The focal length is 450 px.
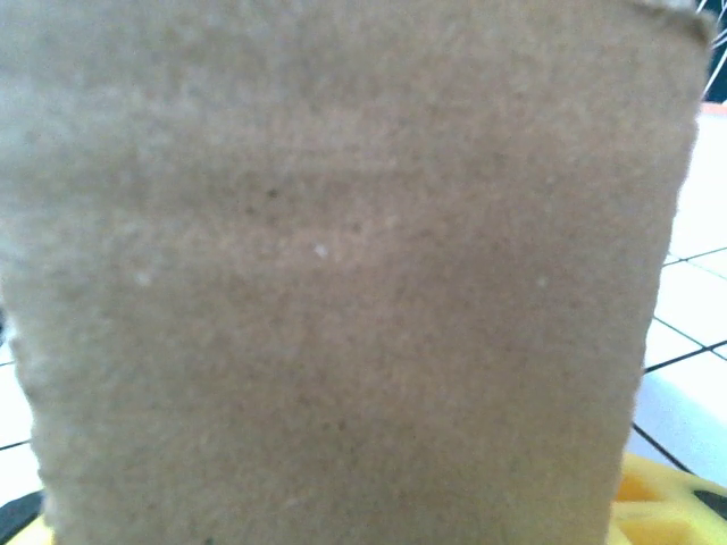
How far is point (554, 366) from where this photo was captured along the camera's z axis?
0.170ft

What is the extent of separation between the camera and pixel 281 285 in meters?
0.05

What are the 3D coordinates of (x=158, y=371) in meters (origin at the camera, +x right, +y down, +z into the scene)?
(-0.021, 0.010, 0.047)

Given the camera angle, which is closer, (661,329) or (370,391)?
(370,391)

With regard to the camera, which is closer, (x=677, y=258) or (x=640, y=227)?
(x=640, y=227)

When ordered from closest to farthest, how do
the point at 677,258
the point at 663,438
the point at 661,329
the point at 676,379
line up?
the point at 663,438 → the point at 676,379 → the point at 661,329 → the point at 677,258

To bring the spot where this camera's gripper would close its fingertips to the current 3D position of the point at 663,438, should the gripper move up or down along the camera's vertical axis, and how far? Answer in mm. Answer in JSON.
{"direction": "down", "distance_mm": 56}

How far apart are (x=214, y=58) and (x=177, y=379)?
0.03 m

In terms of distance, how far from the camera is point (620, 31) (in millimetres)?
46

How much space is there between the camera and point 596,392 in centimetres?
5.3

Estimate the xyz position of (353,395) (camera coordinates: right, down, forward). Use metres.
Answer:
(-0.001, 0.013, 0.049)

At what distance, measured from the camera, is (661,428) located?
25.4cm

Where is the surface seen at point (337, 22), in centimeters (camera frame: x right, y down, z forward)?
(-0.2, -2.5, 4.3)

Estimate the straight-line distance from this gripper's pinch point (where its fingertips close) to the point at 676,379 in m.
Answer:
0.28

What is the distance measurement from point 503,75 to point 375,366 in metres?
0.03

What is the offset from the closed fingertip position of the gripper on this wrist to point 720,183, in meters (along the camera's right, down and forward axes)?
(0.401, -0.140, 0.408)

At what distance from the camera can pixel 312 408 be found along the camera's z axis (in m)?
0.05

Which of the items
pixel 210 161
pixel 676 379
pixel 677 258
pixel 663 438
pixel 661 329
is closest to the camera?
pixel 210 161

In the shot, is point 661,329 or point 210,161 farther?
point 661,329

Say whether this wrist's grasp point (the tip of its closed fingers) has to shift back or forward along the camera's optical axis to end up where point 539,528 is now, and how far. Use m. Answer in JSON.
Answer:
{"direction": "back", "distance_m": 0.036}

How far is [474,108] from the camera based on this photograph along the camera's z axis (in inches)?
1.82

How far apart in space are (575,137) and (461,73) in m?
0.01

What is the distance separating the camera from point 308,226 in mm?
46

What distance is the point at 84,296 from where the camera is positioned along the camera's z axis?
45 millimetres

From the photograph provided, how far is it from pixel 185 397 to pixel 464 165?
38 mm

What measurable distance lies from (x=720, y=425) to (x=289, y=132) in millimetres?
313

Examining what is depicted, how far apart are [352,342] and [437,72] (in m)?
0.03
